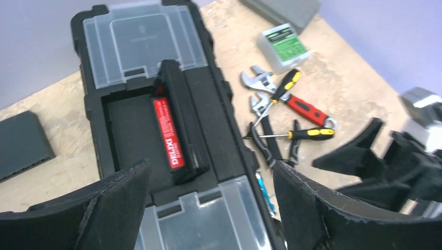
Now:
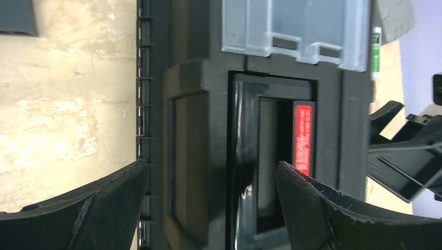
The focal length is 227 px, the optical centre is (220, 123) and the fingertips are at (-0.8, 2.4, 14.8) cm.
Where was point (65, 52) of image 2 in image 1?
[73, 158]
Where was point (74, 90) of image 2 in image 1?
[84, 178]
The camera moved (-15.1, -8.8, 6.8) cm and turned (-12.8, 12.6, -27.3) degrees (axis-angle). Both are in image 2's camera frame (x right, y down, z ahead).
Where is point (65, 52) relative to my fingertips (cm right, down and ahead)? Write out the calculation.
Same point in image 1: (73, 158)
Lens distortion: small
Corrected for the turn = (73, 158) rotated by (12.8, -12.6, 27.3) degrees = (-2, 9)
Parallax in x = -2 - 65 = -67 px
Pixels from centre = -2 - 220 = -222 px
Depth = (focal length · move right - pixels from centre · move ahead) / parallax = (227 · (-15.1) - (-222) · 6.8) / (-67) = (-3427.7 - (-1509.6)) / (-67) = -1918.1 / (-67) = 28.6 cm
Right of the camera = (x - centre x) · depth / focal length = (65 - 220) · 28.6 / 227 = -19.5 cm
Down from the camera = (y - centre y) · depth / focal length = (52 - 123) · 28.6 / 227 = -8.9 cm
Offset = (right, down, depth) - fingertips = (-19.5, -8.9, 28.6) - (-0.8, 2.4, 14.8) = (-18.7, -11.3, 13.8) cm
Between the fingers? no
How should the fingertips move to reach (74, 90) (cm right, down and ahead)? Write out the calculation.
Same point in image 1: (84, 178)
Lens distortion: small
Corrected for the turn = (84, 178) rotated by (12.8, -12.6, 27.3) degrees = (5, 39)
Parallax in x = 5 - 74 = -69 px
Pixels from centre = 5 - 220 = -215 px
Depth = (focal length · move right - pixels from centre · move ahead) / parallax = (227 · (-15.1) - (-215) · 6.8) / (-69) = (-3427.7 - (-1462)) / (-69) = -1965.7 / (-69) = 28.5 cm
Right of the camera = (x - centre x) · depth / focal length = (74 - 220) · 28.5 / 227 = -18.3 cm
Down from the camera = (y - centre y) · depth / focal length = (90 - 123) · 28.5 / 227 = -4.1 cm
Offset = (right, down, depth) - fingertips = (-18.3, -4.1, 28.5) - (-0.8, 2.4, 14.8) = (-17.5, -6.5, 13.7) cm
Between the fingers? no
